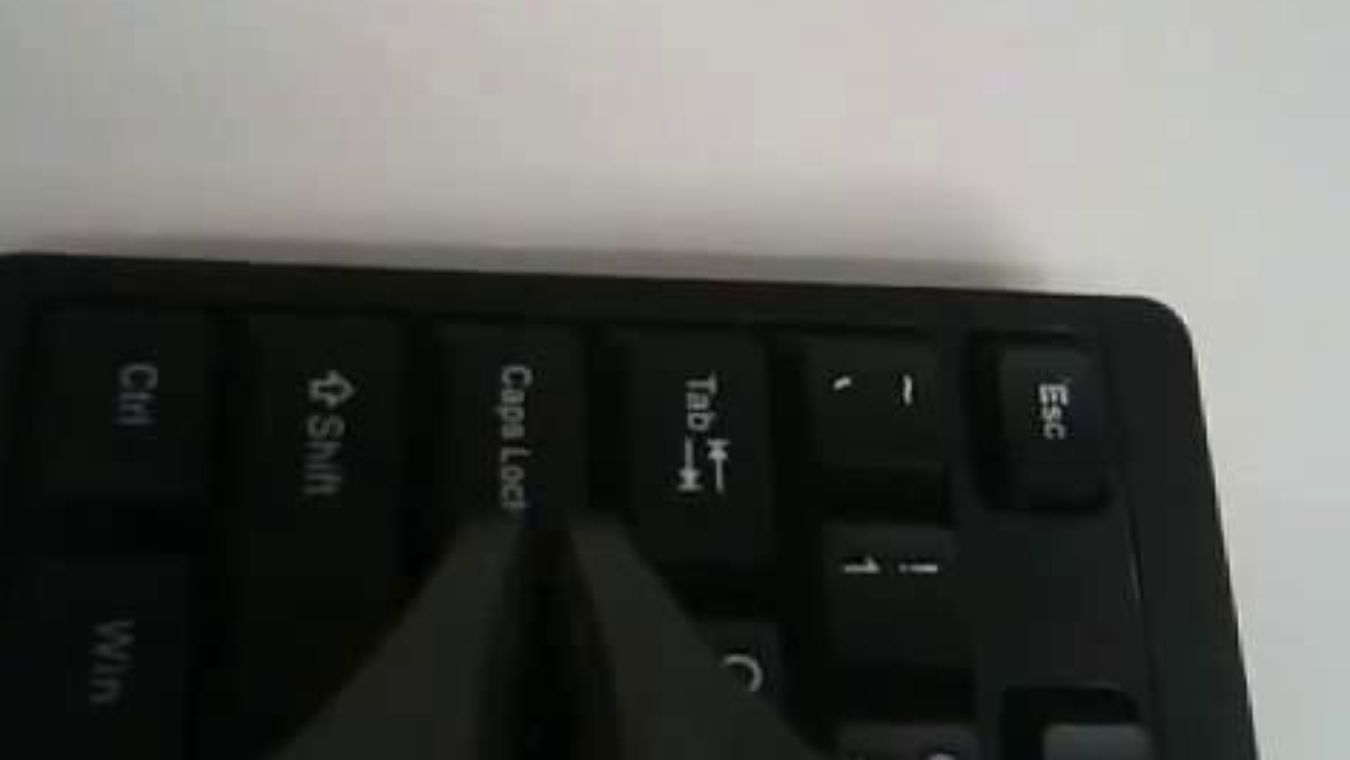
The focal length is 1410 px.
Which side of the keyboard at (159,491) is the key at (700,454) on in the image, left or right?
Right
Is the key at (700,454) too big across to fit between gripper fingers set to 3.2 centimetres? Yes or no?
No
